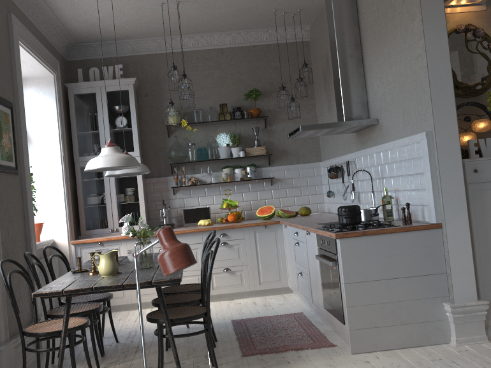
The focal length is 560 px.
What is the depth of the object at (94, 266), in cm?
407.1
